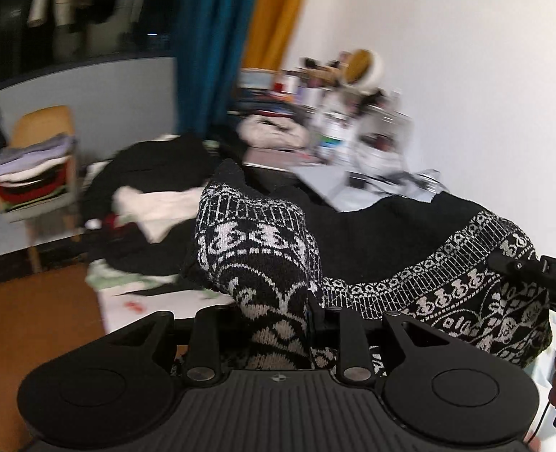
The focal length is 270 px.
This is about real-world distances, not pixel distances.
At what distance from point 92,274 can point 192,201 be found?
1.206 ft

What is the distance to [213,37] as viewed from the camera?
2.904ft

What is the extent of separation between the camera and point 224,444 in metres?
0.037

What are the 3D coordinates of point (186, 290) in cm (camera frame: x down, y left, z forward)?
(15.8, 22.5, 62.2)

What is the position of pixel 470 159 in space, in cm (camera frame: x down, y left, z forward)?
(-23.7, -67.5, 74.6)

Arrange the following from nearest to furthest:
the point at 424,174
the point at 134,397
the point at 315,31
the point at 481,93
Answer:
the point at 134,397 → the point at 481,93 → the point at 424,174 → the point at 315,31

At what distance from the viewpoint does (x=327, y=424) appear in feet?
0.140

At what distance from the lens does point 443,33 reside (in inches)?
25.49

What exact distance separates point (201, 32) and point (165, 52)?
5.074 ft

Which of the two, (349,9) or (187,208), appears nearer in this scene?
(187,208)

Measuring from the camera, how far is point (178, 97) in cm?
107.9

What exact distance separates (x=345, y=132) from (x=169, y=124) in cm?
201.2

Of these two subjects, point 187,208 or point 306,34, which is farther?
point 306,34

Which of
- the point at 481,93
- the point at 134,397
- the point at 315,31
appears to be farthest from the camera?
the point at 315,31

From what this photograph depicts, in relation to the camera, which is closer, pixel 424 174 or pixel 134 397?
pixel 134 397

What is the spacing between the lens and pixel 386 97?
2.950ft

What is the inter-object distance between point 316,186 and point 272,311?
2.145ft

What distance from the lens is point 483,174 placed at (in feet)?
2.342

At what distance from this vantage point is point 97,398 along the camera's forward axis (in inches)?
1.63

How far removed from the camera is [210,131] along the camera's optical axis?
1157 mm

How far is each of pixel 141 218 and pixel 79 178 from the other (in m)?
0.743

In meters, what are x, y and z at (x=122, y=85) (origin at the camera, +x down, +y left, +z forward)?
(-1.275, 1.402, 1.882)

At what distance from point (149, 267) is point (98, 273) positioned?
17.2 cm
